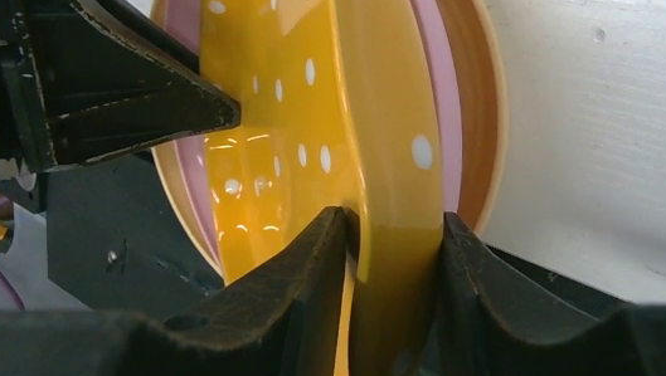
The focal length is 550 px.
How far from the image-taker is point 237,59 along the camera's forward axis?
248mm

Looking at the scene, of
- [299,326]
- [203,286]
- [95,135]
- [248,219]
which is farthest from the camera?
[203,286]

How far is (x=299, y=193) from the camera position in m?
0.226

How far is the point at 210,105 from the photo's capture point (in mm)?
241

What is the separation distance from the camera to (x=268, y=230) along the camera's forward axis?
25.3 cm

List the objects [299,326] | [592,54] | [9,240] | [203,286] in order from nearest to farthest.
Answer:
[299,326]
[592,54]
[203,286]
[9,240]

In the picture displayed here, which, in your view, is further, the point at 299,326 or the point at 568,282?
the point at 568,282

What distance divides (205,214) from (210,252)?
0.062ft

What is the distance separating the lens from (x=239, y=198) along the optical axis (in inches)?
10.41

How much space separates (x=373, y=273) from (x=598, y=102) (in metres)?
0.125

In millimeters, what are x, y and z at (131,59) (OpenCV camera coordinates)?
(-77, -50, 216)

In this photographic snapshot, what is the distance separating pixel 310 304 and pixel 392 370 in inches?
1.93

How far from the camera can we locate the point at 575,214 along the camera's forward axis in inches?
7.96

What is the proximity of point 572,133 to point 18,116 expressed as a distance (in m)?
0.204

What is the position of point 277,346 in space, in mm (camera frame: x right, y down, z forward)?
(-6, 18, 64)

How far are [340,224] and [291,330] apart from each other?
0.056 m

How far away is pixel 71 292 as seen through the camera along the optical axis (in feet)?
1.452

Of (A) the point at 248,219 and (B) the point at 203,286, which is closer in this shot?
(A) the point at 248,219

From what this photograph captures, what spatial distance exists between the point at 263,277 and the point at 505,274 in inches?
1.64

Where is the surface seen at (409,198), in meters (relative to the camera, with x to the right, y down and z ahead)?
(0.016, 0.002, 0.112)

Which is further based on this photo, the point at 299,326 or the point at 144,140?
the point at 144,140

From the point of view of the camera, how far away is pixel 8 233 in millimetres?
484

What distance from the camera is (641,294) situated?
0.194 metres
